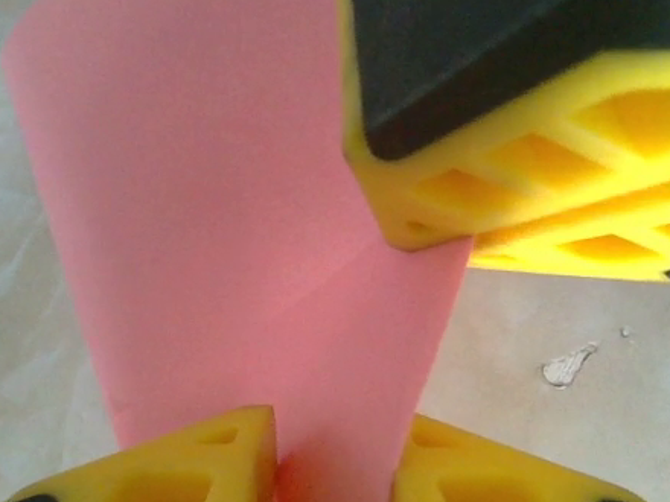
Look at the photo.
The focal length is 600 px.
Query: Give the 3D distance separating the surface at (448, 26) and the sheet seen at (194, 154).
Result: 0.104 metres
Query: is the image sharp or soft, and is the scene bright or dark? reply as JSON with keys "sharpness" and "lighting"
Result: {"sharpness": "soft", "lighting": "bright"}
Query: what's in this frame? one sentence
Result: A wrist-camera view of a pink sheet over a pale, scuffed surface, with yellow gripper jaws at the bottom and a yellow and black ribbed part at the upper right.
Query: Which has more distance from the camera: the surface at (87, 38) or the surface at (434, 454)?
Result: the surface at (87, 38)
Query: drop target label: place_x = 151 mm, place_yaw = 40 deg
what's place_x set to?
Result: 151 mm
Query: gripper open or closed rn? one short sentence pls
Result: The jaws are partly open, with a gap between them.
Query: Figure out whether the surface at (663, 420) or the surface at (8, 136) is nearer the camera.
Result: the surface at (663, 420)
